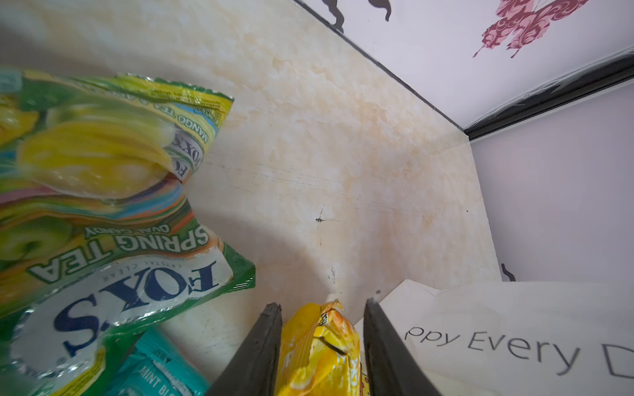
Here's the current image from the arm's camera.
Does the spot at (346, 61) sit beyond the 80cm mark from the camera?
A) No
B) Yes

A

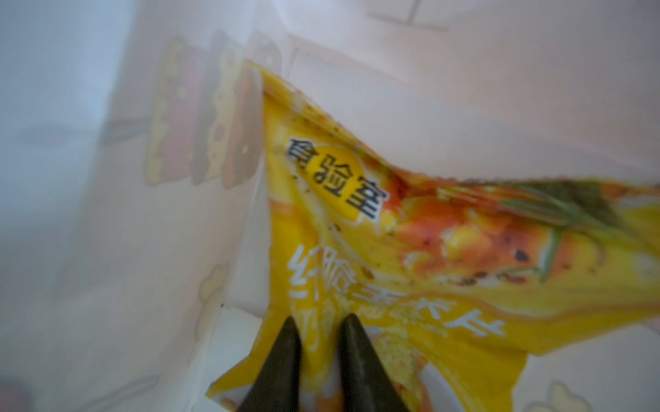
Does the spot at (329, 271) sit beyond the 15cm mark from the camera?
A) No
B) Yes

A

